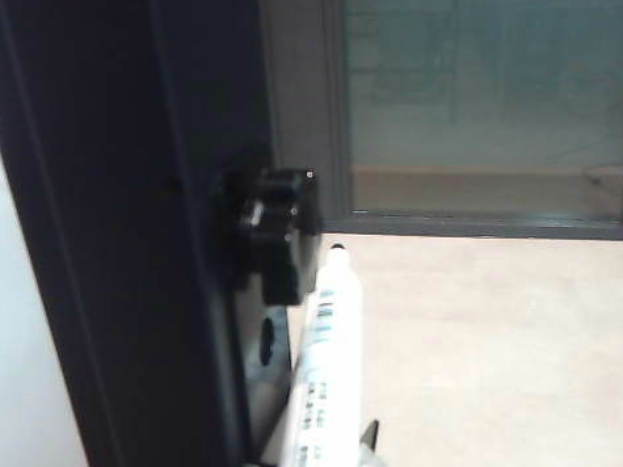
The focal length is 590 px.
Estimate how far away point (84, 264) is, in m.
0.09
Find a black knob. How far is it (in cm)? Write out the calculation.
Pixel: (281, 214)
Opposite edges: (280, 169), (280, 303)
Size in pixels = 303 - 169 = 134 px
Real size ≈ 2.1 cm
Depth = focal length · real size / size in pixels = 590 · 2.1 / 134 = 9.2 cm
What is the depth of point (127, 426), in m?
0.10
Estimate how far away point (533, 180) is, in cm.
176.7
